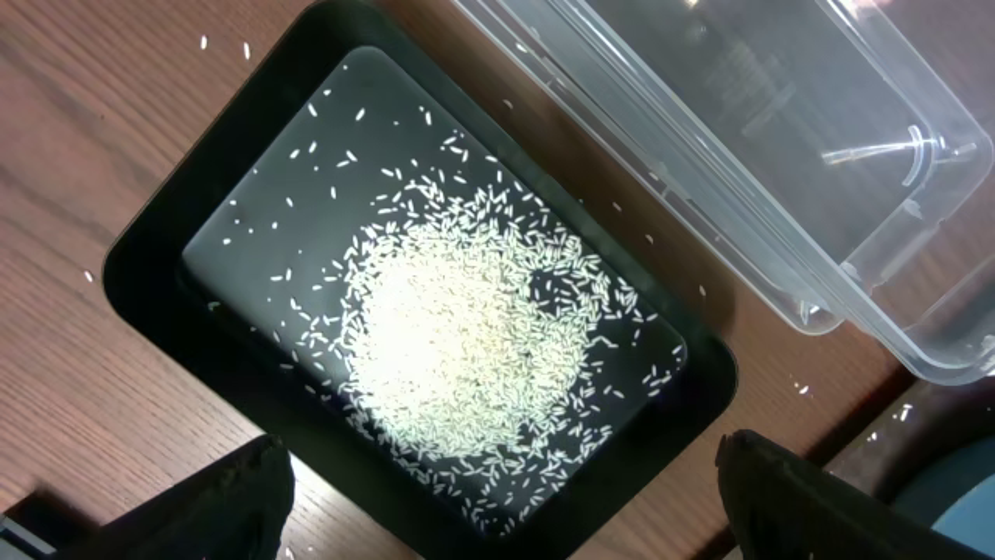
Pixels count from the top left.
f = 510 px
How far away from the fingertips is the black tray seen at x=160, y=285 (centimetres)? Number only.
24.4
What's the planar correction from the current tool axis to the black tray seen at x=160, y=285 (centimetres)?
left: 17.7 / down: 4.4
